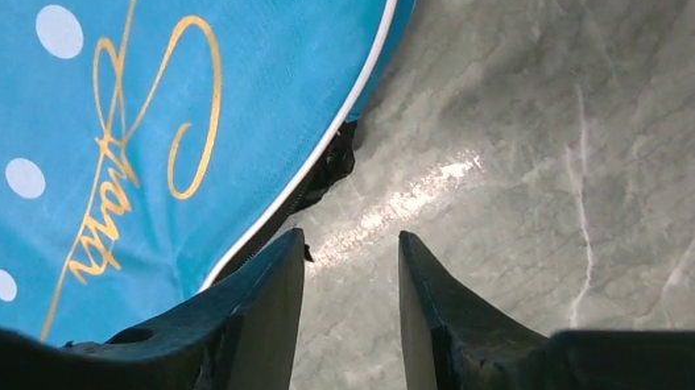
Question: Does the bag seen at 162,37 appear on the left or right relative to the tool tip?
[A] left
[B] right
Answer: [A]

